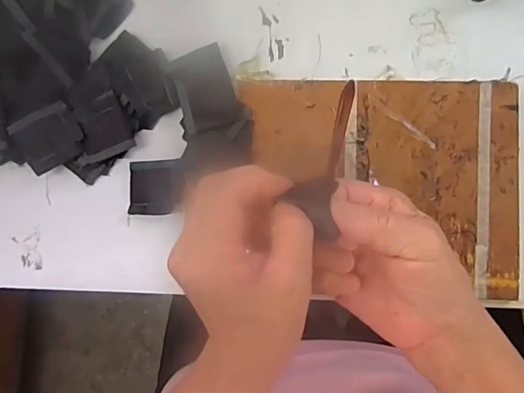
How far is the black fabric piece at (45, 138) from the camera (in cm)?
39.4
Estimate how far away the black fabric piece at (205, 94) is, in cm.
39.1
